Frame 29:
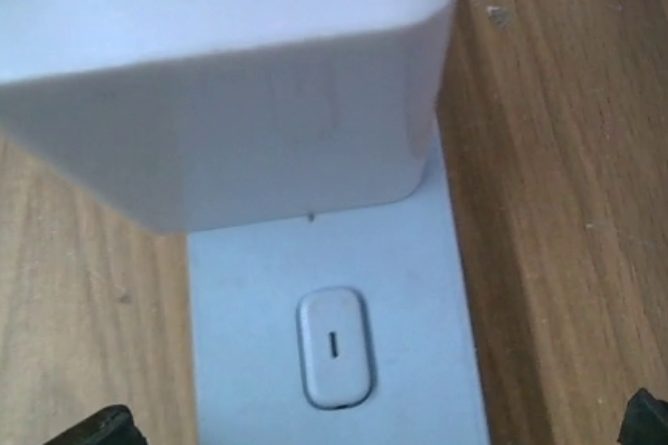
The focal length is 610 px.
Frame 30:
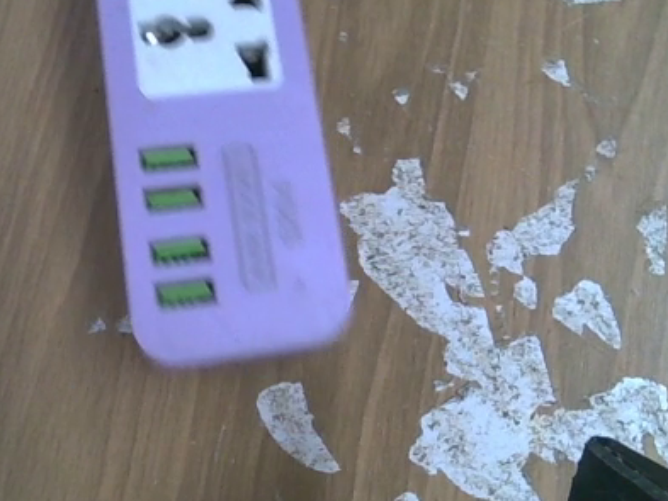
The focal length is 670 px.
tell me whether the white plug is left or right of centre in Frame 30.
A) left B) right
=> A
